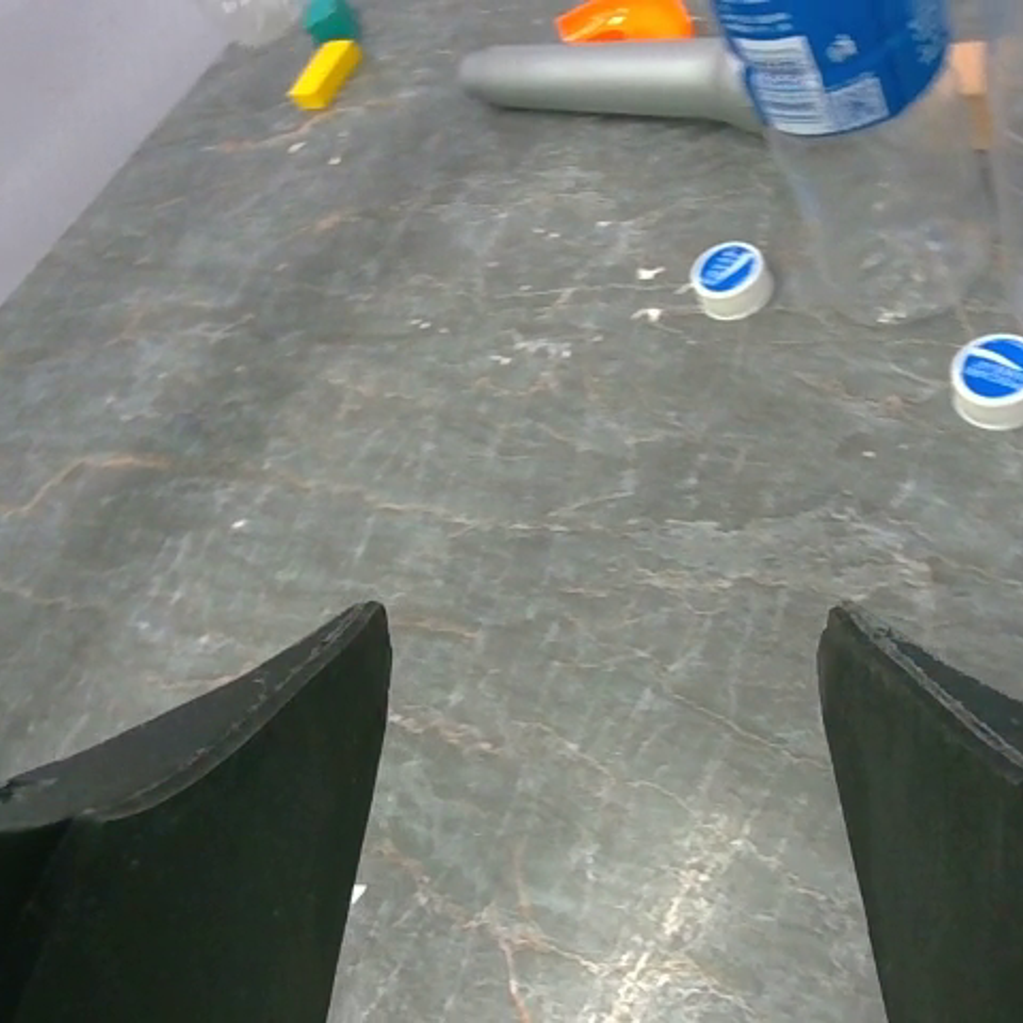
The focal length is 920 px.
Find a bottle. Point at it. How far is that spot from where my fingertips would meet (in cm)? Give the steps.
Where the fingertips would meet: pixel (603, 618), depth ≈ 15.0 cm
Bottle: pixel (847, 73), depth ≈ 25.0 cm
Ahead = object depth - fingertip depth = 25.0 - 15.0 = 10.0 cm
Right of the fingertips ≈ 6.5 cm
Down from the fingertips ≈ -13.7 cm
Total distance = √(ahead² + right² + down²) = √(10.0² + 6.5² + (-13.7)²) = 18.2 cm
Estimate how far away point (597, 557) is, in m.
0.351
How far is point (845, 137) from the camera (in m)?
0.269
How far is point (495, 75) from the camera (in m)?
0.498
